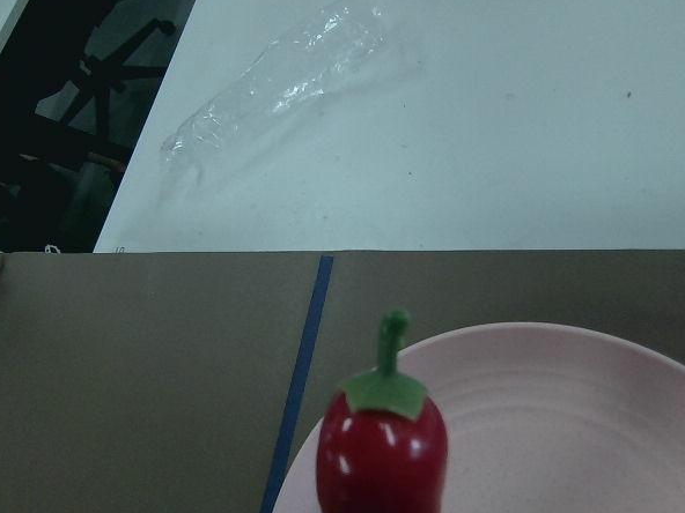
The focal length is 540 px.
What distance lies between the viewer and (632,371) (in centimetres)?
21.8

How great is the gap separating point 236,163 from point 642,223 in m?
0.392

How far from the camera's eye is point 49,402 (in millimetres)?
411

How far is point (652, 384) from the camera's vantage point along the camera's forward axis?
0.699 ft

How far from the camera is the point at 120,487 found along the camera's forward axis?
34.6cm

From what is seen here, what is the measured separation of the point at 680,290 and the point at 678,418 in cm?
6.3

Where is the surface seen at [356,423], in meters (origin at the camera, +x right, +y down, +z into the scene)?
(0.003, 0.040, 0.129)

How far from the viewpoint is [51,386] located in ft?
1.370

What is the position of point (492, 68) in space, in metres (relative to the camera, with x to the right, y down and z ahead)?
(0.131, -0.164, 0.473)

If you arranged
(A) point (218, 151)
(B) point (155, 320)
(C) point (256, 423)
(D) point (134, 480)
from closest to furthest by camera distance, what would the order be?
(C) point (256, 423) → (D) point (134, 480) → (B) point (155, 320) → (A) point (218, 151)

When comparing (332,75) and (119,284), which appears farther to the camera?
(332,75)

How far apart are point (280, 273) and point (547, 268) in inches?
6.65

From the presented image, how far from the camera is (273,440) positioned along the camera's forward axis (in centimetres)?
30.9

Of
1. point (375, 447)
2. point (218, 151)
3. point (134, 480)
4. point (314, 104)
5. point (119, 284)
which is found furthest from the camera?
point (218, 151)

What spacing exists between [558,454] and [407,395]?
0.451 feet

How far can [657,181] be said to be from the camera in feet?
1.199

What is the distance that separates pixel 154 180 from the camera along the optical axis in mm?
636

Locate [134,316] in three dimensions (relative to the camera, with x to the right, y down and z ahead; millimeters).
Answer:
(-157, 45, 407)

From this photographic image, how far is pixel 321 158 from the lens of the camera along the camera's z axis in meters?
0.525

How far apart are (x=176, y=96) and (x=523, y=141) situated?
456mm

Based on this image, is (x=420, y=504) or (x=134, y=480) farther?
(x=134, y=480)

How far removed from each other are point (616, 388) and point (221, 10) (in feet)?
2.266

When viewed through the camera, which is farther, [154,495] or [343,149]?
[343,149]
